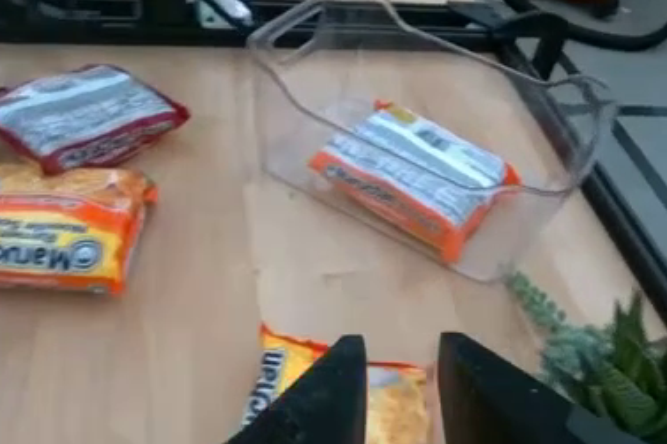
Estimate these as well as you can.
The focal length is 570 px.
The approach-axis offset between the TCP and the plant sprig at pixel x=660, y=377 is 13.9 centimetres.
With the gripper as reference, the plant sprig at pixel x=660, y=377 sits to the right.
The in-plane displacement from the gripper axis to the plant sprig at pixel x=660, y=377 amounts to 14.0 centimetres right and 9.3 centimetres down.
